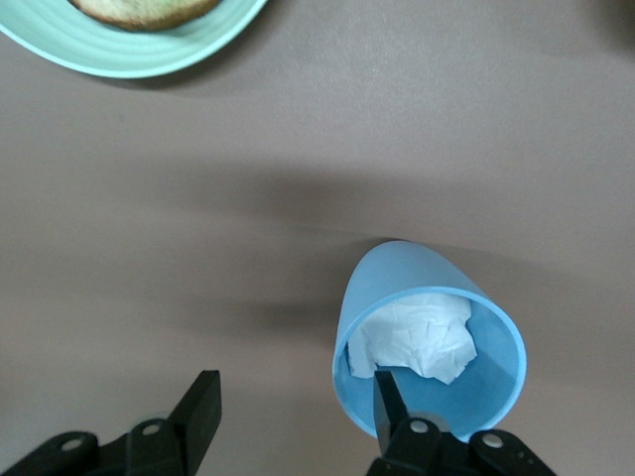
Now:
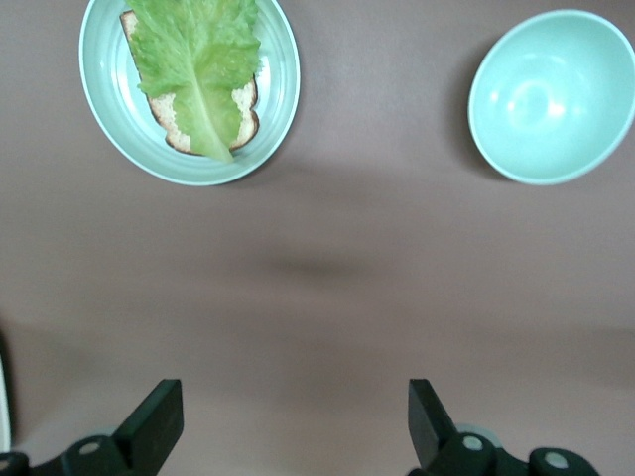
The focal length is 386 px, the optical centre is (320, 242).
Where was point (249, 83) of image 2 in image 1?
out of view
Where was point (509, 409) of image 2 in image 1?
out of view
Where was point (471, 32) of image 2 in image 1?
out of view
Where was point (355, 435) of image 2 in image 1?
out of view
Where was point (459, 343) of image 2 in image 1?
[574, 364]
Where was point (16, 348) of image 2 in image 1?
out of view
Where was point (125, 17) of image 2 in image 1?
out of view
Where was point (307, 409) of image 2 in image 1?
[321, 463]
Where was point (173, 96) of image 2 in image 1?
out of view
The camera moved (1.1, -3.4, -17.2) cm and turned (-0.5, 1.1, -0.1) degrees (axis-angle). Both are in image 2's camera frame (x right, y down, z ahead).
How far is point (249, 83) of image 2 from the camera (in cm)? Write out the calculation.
In image 1: out of view, so can't triangulate
Estimated depth ≈ 35.1 cm
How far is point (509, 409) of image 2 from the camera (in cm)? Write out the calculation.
In image 1: out of view, so can't triangulate
Estimated depth ≈ 47.0 cm
